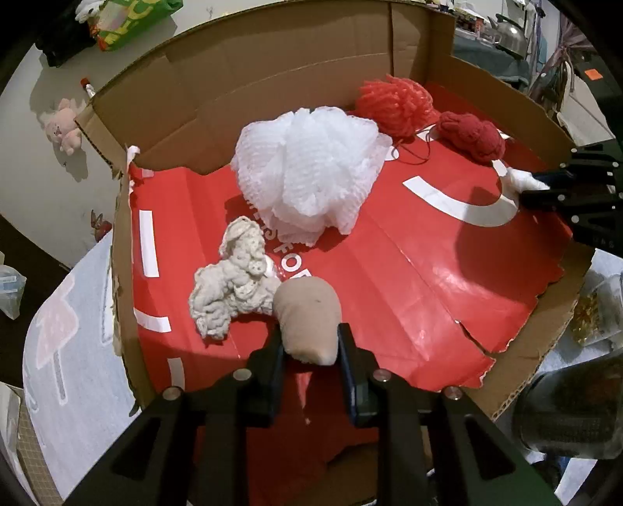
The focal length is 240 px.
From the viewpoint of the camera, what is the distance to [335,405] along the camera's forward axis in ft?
0.350

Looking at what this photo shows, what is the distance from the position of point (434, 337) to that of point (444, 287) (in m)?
0.032

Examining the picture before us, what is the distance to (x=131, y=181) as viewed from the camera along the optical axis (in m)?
0.125

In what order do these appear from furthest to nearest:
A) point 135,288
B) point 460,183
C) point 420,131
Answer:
point 420,131 > point 460,183 > point 135,288

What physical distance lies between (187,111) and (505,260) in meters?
0.270

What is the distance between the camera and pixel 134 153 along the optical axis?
121 mm

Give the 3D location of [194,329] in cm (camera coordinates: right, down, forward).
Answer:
(-6.4, 3.2, 11.6)

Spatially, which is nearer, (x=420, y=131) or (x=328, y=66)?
(x=328, y=66)

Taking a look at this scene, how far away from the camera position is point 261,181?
0.120m

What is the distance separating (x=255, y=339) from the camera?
0.412 feet

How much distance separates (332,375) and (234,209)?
140 millimetres

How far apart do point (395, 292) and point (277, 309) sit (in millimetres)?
69

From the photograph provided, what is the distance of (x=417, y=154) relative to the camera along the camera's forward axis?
18.3cm

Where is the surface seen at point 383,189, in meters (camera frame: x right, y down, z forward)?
(0.054, -0.061, 0.167)

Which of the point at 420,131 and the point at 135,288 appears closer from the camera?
the point at 135,288

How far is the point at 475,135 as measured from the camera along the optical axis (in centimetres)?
15.7

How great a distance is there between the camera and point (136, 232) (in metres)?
0.122
